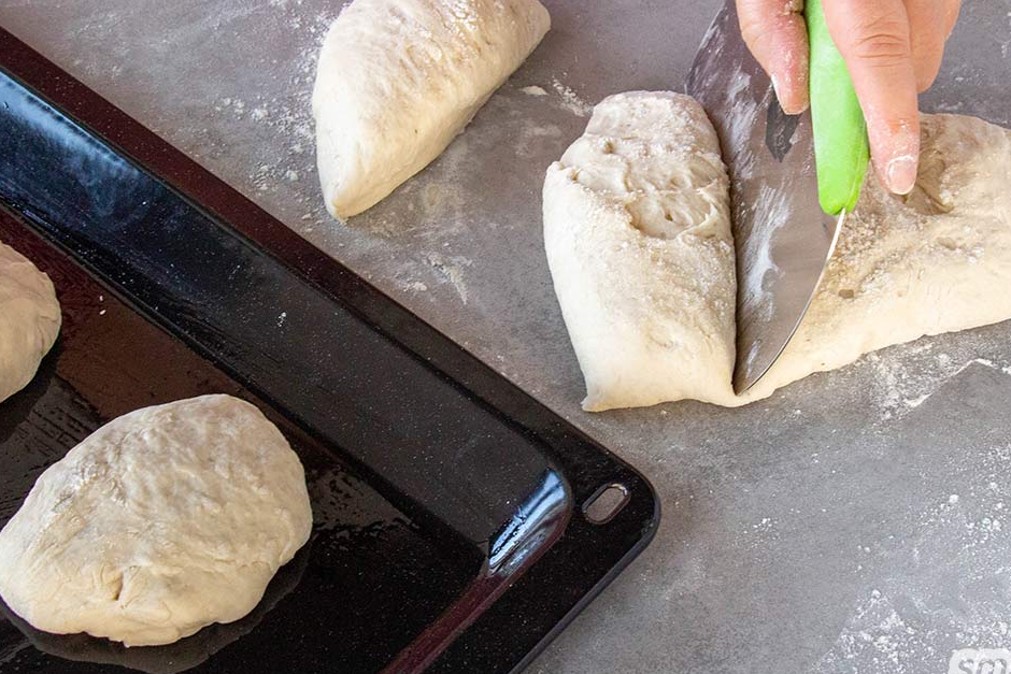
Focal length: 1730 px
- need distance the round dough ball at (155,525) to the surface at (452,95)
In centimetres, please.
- around 22.0 cm
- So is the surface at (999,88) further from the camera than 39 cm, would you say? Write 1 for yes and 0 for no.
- 1
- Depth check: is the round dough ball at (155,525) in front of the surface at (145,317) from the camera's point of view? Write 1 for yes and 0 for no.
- 1
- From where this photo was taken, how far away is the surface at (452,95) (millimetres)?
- around 702 mm
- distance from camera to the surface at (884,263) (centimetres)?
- around 65.0 cm
